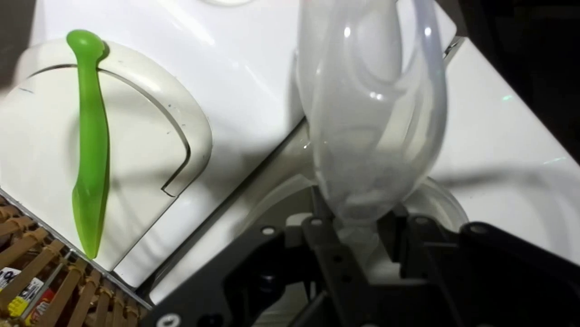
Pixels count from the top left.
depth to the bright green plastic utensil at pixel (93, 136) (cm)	21.3
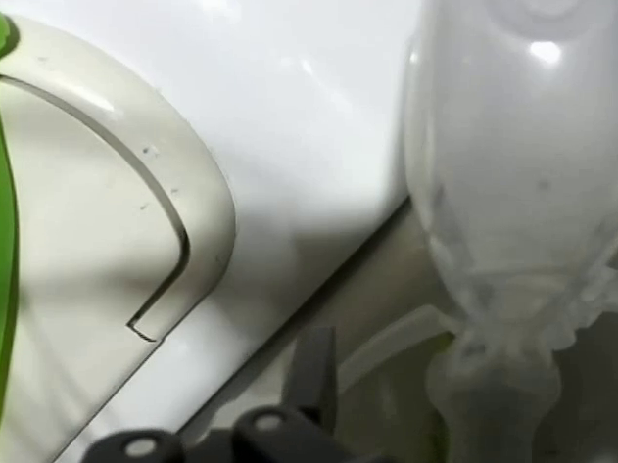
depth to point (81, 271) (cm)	24.4
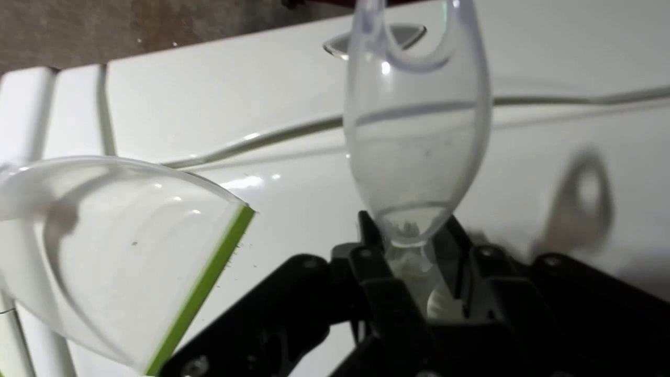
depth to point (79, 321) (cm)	37.3
